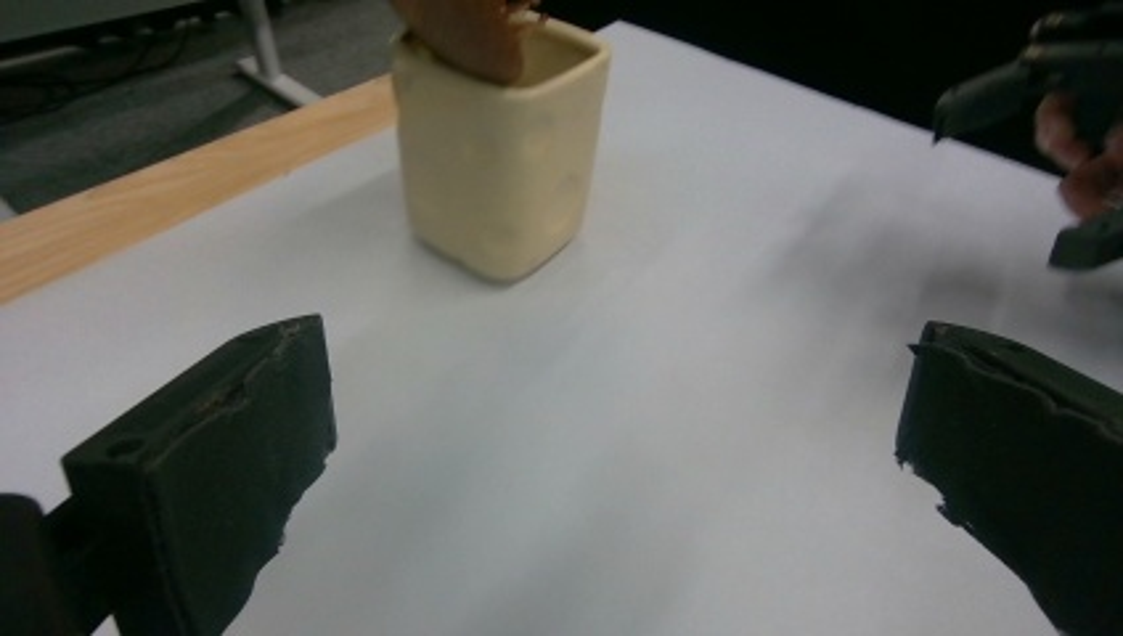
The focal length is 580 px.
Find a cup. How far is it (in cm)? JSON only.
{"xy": [499, 147], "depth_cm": 24.6}
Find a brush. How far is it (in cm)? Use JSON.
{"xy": [470, 35], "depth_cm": 21.6}
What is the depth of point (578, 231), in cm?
34.9
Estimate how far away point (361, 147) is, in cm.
39.0
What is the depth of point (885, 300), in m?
0.335
